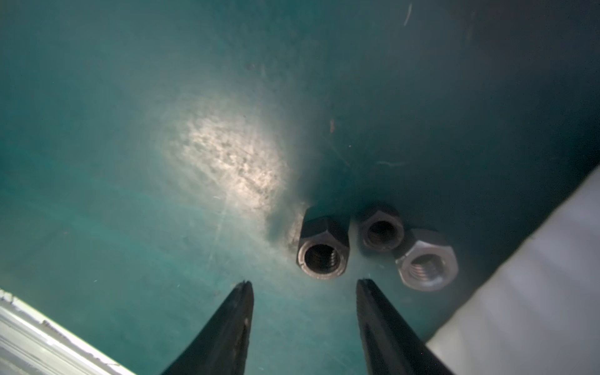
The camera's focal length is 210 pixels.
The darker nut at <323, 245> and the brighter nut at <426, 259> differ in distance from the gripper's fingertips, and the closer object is the darker nut.
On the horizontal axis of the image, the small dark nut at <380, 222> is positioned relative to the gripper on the right.
